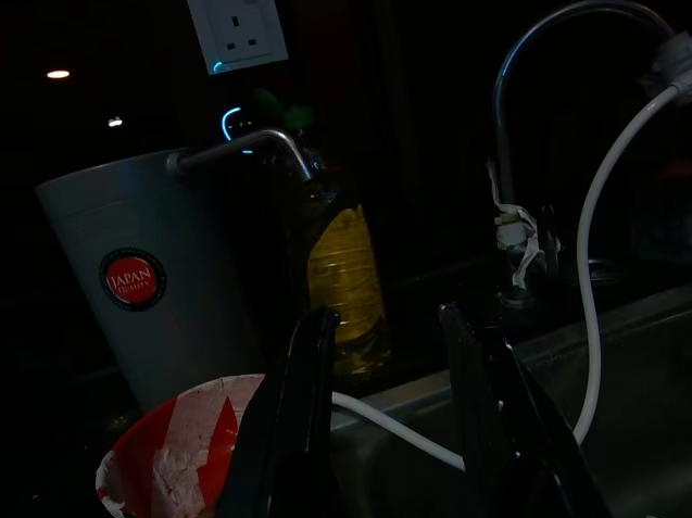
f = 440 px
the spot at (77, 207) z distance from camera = 320 millimetres.
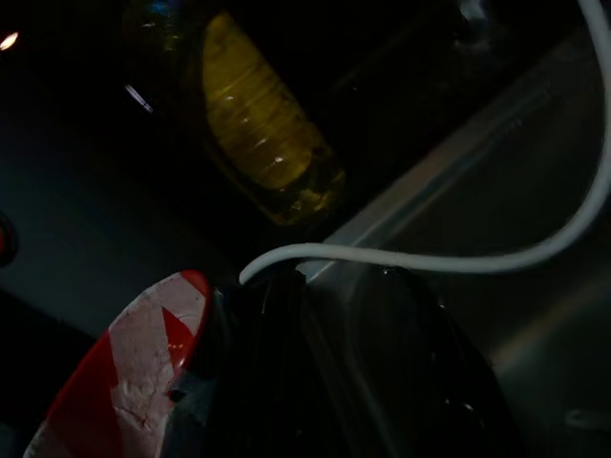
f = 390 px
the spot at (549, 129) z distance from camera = 316 millimetres.
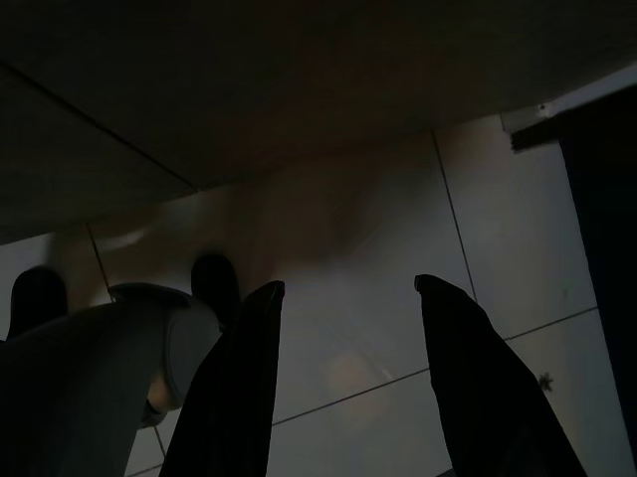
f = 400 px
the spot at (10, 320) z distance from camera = 539 millimetres.
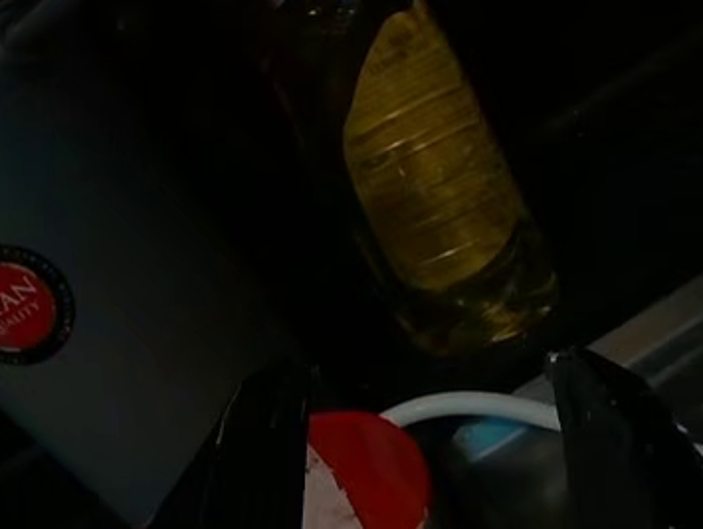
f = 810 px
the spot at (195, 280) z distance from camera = 335 millimetres.
